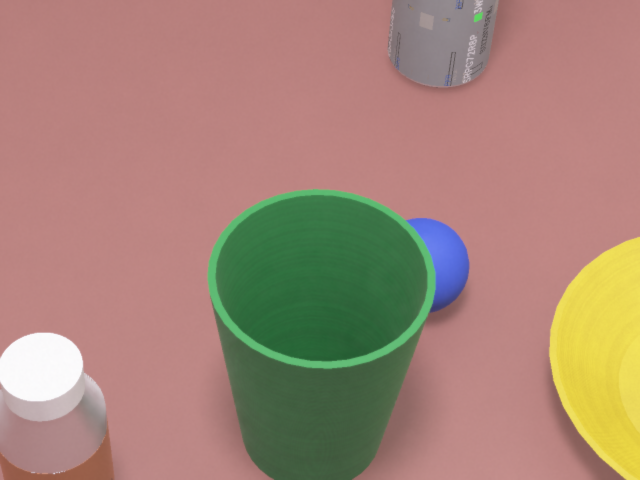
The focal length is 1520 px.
more distant of the cup at column 318, row 308 / the bottle at column 51, row 414:
The cup
pixel column 353, row 198 distance from viewpoint:
59 cm
pixel column 595, row 342 depth (from camera):
67 cm
pixel column 118, row 433 distance from viewpoint:
64 cm
line length pixel column 118, row 433 to the bottle at column 51, row 414:
10 cm
pixel column 632, row 138 distance to camera:
77 cm
